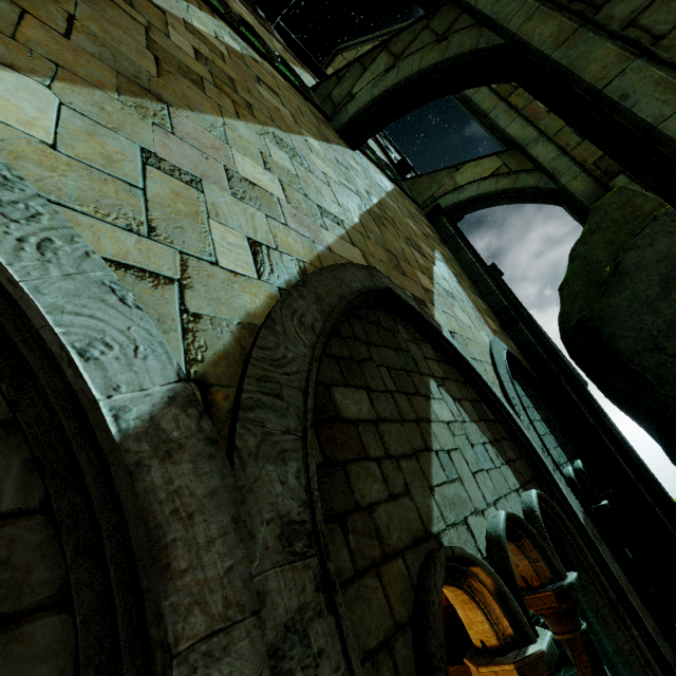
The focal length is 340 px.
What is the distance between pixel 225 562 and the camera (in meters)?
0.97

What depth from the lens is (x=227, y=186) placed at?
242 centimetres

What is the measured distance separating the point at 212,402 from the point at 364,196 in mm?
5130

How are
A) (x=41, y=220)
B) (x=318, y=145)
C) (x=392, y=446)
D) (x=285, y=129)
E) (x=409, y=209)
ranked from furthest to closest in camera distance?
(x=409, y=209) → (x=318, y=145) → (x=285, y=129) → (x=392, y=446) → (x=41, y=220)

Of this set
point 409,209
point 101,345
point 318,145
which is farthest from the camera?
point 409,209

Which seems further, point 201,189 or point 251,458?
point 201,189

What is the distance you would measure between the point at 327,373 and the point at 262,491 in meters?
0.97

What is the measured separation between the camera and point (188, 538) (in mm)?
933

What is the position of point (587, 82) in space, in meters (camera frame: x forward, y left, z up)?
(4.16, -3.07, 3.14)

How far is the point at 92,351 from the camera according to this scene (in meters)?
1.03

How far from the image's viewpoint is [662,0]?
3.83 m

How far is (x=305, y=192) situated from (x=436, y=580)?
3.43m

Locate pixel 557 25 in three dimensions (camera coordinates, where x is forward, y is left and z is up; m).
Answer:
(4.52, -2.93, 4.17)

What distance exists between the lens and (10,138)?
135 centimetres

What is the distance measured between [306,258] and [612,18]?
16.7ft

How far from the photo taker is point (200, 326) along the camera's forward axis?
149cm

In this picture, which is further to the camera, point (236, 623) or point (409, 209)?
point (409, 209)

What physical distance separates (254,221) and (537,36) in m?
5.25

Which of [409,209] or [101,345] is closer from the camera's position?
[101,345]

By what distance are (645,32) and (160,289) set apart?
5951 millimetres

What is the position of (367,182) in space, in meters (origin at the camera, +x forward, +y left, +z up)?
(6.59, -0.57, 3.04)

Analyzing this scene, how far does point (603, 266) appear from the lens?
6566mm

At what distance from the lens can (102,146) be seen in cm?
172
